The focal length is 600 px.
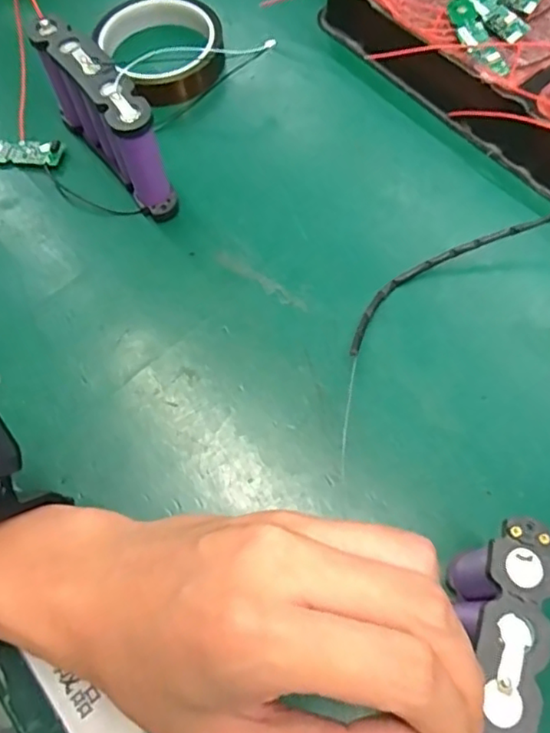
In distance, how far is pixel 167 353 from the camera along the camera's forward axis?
0.35 m

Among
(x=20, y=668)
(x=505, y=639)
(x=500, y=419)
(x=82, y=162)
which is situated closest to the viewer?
(x=505, y=639)

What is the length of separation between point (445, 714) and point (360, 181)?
1.009ft

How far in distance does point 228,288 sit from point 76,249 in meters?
0.10

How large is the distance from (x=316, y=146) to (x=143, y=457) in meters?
0.23

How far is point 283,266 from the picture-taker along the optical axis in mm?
365

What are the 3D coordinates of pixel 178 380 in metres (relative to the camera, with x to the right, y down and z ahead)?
(-0.054, 0.006, 0.339)

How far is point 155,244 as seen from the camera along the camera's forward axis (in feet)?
1.22

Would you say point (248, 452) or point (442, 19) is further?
point (442, 19)

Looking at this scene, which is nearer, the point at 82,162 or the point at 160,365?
the point at 160,365

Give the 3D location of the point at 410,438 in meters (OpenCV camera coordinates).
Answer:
(0.071, 0.036, 0.321)

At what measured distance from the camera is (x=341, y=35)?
43.2 cm

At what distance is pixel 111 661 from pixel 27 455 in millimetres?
146

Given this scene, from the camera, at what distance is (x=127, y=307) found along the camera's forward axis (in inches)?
14.08

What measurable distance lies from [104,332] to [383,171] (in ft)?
0.68

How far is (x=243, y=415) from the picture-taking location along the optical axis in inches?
13.01

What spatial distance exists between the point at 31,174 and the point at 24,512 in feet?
0.80

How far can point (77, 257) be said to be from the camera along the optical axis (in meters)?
0.37

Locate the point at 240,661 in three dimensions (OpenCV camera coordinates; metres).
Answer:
(-0.009, 0.076, 0.168)

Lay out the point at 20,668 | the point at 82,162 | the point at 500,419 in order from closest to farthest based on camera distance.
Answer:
the point at 20,668
the point at 500,419
the point at 82,162

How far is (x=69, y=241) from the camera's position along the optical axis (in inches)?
14.83

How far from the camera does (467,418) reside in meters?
0.33
